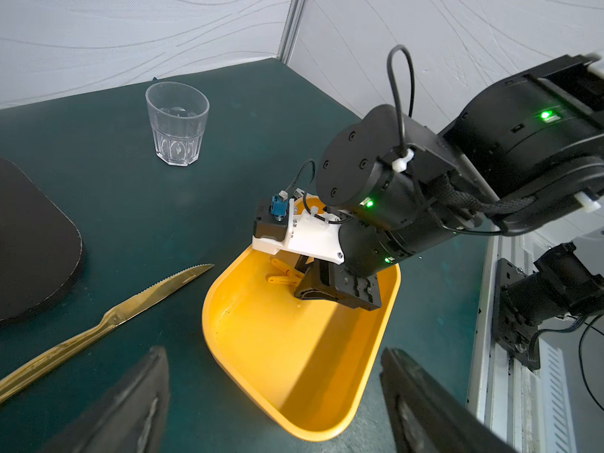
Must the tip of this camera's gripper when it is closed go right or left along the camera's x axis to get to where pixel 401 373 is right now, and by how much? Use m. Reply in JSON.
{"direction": "right", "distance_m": 0.042}

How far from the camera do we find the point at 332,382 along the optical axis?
272 mm

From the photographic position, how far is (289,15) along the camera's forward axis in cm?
68.1

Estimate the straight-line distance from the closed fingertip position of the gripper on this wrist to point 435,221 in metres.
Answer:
0.14

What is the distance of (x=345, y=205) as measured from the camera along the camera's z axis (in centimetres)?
17.9

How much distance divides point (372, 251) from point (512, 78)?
5.91 inches

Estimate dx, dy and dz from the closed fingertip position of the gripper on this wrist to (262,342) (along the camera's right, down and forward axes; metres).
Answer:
(-0.036, 0.071, 0.184)

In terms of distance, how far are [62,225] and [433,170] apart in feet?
1.14

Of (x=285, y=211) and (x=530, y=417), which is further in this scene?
(x=530, y=417)

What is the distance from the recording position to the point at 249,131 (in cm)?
49.0

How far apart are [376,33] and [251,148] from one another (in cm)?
43.8

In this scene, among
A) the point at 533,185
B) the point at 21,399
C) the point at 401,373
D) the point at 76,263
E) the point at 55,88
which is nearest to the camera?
the point at 401,373

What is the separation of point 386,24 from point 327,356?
67.9cm

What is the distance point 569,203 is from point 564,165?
0.081ft

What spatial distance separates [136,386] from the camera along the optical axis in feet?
0.23

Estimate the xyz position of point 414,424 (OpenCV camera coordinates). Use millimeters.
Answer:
(36, 59, 86)

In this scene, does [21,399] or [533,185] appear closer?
[533,185]

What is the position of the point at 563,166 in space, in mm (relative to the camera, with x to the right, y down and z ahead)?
(146, -32, 156)

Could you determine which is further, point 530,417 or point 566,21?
point 566,21

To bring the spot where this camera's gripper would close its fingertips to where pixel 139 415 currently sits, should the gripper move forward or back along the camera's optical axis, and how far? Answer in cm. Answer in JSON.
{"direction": "back", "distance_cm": 2.8}

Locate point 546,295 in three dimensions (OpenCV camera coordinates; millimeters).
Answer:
(361, 95, 415)

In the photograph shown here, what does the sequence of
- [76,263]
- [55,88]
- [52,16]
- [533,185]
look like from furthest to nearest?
1. [55,88]
2. [52,16]
3. [76,263]
4. [533,185]

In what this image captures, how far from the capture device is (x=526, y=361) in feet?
1.33

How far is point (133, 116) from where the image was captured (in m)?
0.40

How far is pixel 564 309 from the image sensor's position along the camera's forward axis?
405mm

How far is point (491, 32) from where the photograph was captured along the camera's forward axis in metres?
0.54

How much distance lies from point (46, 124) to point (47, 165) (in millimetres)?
79
